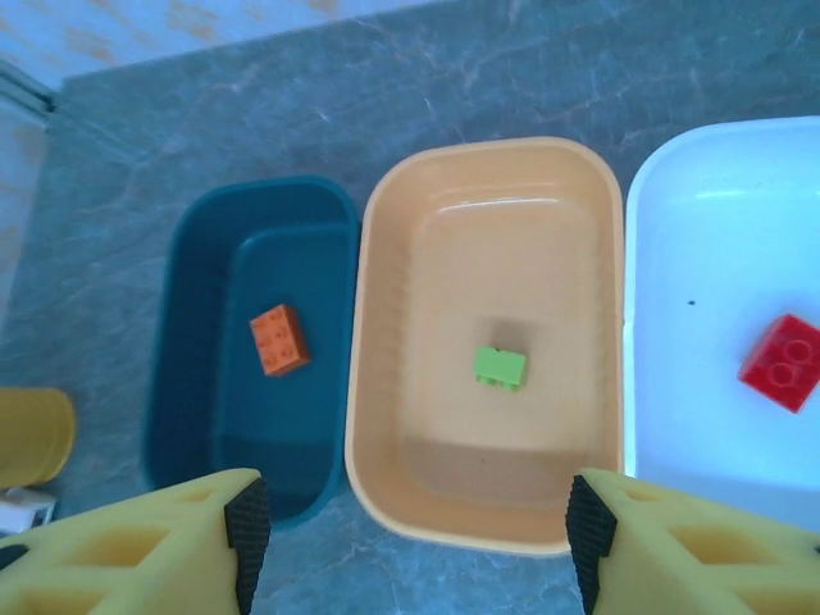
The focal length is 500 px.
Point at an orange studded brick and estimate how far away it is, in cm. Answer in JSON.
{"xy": [277, 333], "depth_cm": 39.4}
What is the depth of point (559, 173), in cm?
33.1
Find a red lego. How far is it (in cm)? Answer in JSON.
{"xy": [782, 368], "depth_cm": 27.8}
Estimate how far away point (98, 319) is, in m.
0.494
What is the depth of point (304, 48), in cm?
48.3
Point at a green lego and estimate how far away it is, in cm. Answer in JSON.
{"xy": [496, 365], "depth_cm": 32.2}
